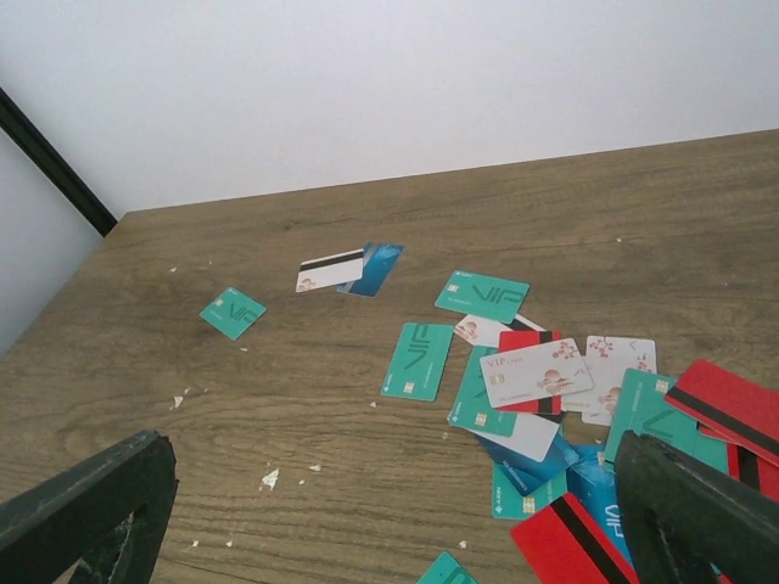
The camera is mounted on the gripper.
**Question:** How far should the fingers shift up or down, in the wrist frame, to be in line with the dark strip at pixel (601, 560), in cm?
**Answer:** down by 22 centimeters

**Question:** Along the approach vector, what's the offset from the TCP to the teal card at pixel (415, 371), in cm?
**Answer:** roughly 31 centimeters

**Question:** Which way is the teal card at pixel (415, 371), left or right of the gripper jaws?
**Answer:** right

